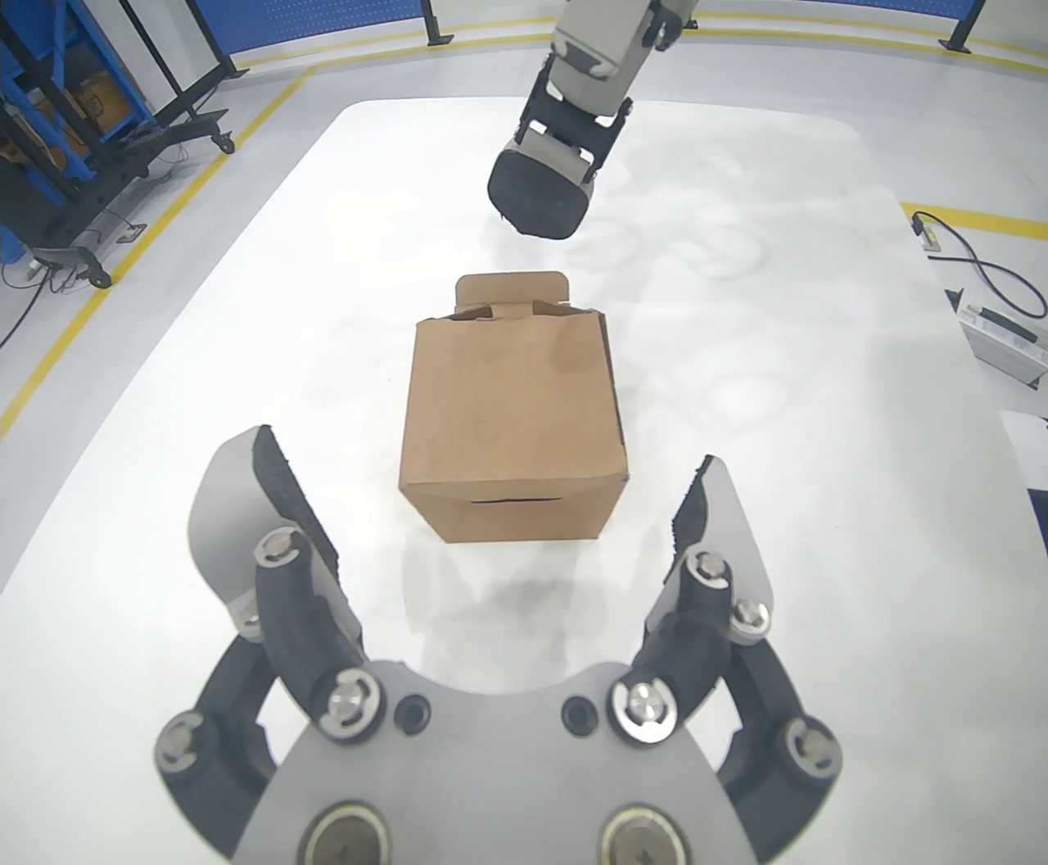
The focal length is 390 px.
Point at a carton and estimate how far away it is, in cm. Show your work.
Position in the image: (512, 408)
Edge pixels: (406, 409), (617, 404)
Apparent size = sqrt((617 - 406)^2 + (409 - 404)^2) = 211 px
Physical size ≈ 7.7 cm
Depth = focal length * physical size / apparent size = 390 * 7.7 / 211 = 14.2 cm
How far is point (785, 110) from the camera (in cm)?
152.4
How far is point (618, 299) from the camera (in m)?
0.281
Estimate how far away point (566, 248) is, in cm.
31.1
